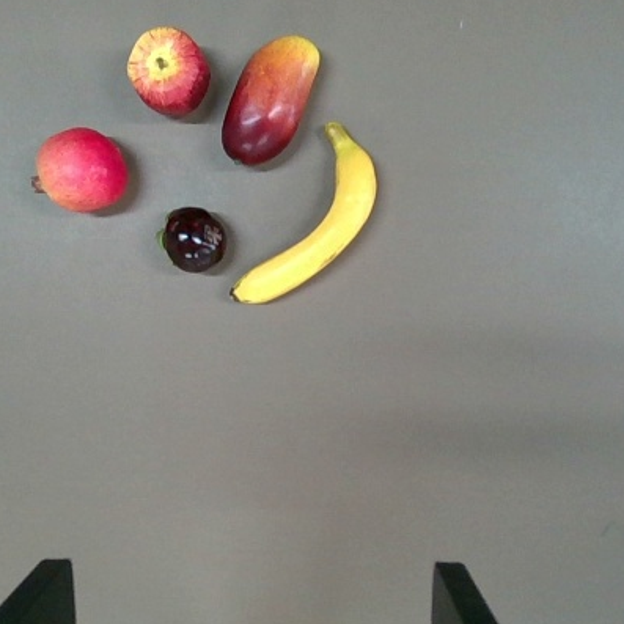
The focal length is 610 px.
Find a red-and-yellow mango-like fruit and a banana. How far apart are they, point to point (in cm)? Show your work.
Red-and-yellow mango-like fruit: pixel (267, 99), depth: about 52.8 cm
Banana: pixel (335, 234), depth: about 56.5 cm
Difference in the image plane: about 12.6 cm
Depth difference = 56.5 - 52.8 = 3.7 cm
Distance = sqrt(difference in the image plane^2 + depth difference^2) = sqrt(12.6^2 + 3.7^2) = 13.1 cm
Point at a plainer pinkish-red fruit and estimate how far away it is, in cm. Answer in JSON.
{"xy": [80, 168], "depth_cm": 54.1}
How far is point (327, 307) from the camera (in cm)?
61.6
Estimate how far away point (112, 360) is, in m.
0.637
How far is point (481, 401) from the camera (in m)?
0.624
